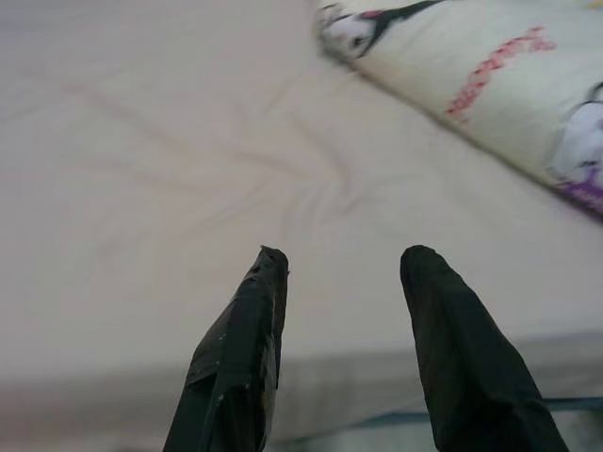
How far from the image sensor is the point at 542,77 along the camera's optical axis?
41.2 cm

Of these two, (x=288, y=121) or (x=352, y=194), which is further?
(x=288, y=121)

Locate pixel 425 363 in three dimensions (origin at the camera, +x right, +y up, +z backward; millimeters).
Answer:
(25, -29, -81)

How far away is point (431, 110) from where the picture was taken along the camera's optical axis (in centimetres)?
50.6

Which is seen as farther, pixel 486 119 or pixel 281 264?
pixel 486 119

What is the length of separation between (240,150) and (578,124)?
385 millimetres

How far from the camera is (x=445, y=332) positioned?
73mm

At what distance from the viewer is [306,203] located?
1.474ft

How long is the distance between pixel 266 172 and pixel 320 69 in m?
0.23

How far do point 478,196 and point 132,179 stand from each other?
1.388 ft

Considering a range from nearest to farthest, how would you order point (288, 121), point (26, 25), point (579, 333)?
point (579, 333) < point (288, 121) < point (26, 25)

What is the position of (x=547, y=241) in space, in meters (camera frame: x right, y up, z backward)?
(0.251, -0.016, -0.398)

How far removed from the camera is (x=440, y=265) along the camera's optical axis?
0.09 metres

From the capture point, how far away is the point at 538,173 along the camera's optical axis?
430 millimetres

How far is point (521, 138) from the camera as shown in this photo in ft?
1.41

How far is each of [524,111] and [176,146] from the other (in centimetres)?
43.0

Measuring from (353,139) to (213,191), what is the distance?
19.3 centimetres

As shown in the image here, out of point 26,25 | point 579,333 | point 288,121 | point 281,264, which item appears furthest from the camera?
point 26,25

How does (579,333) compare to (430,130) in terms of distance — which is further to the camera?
(430,130)

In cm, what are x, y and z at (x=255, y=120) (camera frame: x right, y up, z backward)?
(-7.4, 15.1, -54.4)

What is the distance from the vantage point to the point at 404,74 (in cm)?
51.3

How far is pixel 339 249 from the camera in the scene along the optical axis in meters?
0.41

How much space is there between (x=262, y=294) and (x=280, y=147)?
44.6 centimetres
